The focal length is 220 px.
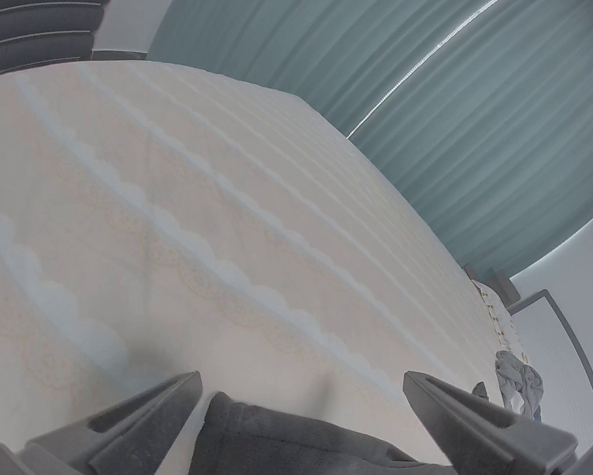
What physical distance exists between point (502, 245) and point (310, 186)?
71.99 inches

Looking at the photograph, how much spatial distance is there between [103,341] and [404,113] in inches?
57.28

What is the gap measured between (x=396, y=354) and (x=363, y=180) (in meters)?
0.490

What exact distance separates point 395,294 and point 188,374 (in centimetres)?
25.9

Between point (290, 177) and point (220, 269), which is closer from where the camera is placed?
point (220, 269)

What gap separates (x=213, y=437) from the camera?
0.065 m

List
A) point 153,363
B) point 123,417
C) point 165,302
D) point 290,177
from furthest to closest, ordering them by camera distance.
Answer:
point 290,177
point 165,302
point 153,363
point 123,417

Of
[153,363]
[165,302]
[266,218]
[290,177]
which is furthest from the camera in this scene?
[290,177]

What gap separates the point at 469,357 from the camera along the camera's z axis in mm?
329

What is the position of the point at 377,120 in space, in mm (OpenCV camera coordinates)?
(451, -679, 1160)

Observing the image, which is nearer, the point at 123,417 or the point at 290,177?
the point at 123,417

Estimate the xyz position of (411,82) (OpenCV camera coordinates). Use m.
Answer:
(0.619, -0.879, 1.019)

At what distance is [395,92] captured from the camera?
1070 mm

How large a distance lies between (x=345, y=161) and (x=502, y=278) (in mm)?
1733

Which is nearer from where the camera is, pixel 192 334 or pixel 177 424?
pixel 177 424

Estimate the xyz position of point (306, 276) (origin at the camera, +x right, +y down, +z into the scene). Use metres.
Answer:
(0.008, 0.032, 0.177)

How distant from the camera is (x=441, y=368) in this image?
0.227 m

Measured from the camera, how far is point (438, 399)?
56 mm

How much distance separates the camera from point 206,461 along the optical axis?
57 millimetres

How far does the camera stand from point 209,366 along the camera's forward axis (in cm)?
8.9

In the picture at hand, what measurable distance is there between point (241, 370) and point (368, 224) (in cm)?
31.8

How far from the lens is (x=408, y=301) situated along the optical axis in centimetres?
27.8

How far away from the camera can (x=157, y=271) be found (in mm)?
104
